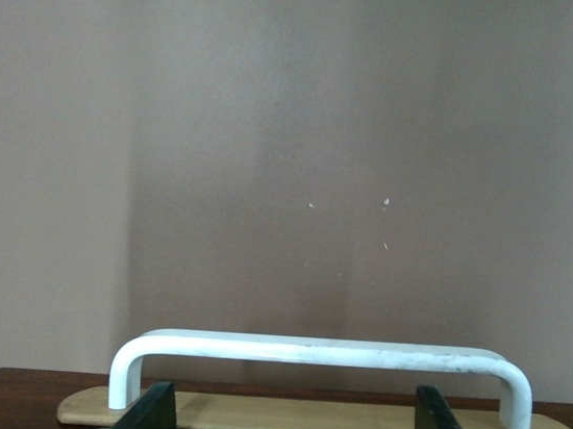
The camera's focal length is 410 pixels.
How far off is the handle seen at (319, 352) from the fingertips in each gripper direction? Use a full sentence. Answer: For the jaws to reach the handle seen at (319, 352), they need to travel 0.9cm right, 2.1cm up and 0.5cm forward.
